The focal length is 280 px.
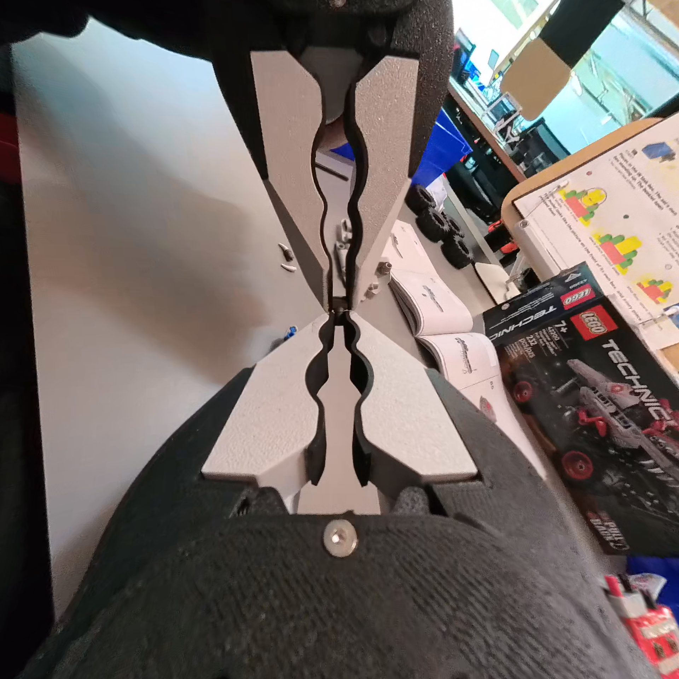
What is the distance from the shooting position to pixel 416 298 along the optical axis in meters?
0.32

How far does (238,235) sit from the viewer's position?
23.5cm

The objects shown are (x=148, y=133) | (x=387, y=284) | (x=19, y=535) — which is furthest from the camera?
(x=387, y=284)

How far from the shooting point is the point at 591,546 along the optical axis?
12.63 inches

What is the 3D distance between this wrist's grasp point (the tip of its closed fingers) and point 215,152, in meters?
0.23

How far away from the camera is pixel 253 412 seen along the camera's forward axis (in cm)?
7.8

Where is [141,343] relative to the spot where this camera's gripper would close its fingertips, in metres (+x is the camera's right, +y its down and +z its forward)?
(-0.108, 0.016, 0.004)

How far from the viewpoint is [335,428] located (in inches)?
7.93

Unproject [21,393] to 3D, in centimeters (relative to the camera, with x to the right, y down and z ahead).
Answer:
(-13.8, 2.3, 12.3)

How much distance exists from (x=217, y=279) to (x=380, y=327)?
15.7 centimetres

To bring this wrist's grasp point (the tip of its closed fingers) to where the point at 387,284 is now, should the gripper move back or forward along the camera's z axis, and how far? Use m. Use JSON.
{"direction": "forward", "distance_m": 0.181}

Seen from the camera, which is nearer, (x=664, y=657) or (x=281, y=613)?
(x=281, y=613)

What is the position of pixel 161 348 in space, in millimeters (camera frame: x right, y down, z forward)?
(-100, 5, 161)

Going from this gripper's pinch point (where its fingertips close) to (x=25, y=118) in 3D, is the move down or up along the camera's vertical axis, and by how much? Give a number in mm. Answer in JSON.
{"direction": "up", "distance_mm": 122}

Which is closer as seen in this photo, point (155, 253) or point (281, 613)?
point (281, 613)

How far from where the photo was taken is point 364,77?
4.33 inches

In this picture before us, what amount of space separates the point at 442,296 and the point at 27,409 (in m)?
0.37

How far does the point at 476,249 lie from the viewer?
24.22 inches

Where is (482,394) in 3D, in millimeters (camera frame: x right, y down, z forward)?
(165, 63, 329)

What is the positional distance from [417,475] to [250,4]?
0.519 ft

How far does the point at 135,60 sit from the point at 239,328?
282mm

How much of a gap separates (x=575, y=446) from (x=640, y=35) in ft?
23.65

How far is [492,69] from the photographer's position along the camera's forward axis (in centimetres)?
470.5

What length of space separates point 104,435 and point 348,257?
0.14m

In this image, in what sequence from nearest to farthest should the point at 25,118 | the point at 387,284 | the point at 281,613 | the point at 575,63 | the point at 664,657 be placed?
the point at 281,613, the point at 664,657, the point at 25,118, the point at 387,284, the point at 575,63

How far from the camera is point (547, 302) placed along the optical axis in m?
0.36

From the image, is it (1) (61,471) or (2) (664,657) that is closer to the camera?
(1) (61,471)
